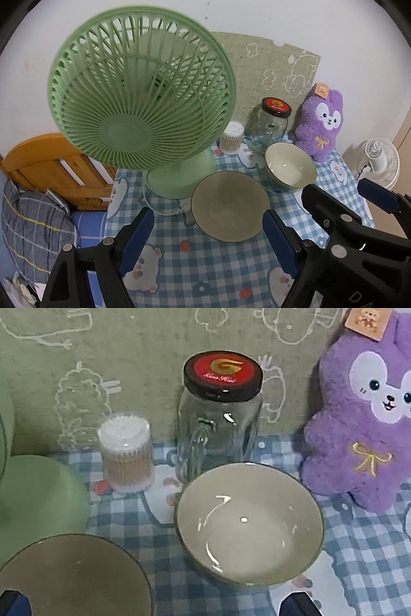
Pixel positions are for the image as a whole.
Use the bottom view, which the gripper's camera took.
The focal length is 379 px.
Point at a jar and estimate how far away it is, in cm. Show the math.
Location: (219, 418)
Opposite edges: (177, 414), (258, 421)
Span in the image = √((258 - 177)² + (421 - 414)²) = 81 px
Actual span ≈ 7.5 cm
Distance = focal length × actual span / span in the image = 379 × 7.5 / 81 = 35.1 cm
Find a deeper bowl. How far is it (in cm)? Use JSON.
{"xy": [249, 529], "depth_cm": 33.9}
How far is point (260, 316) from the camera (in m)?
0.34
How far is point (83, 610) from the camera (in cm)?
29.5
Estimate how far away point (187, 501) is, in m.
0.32
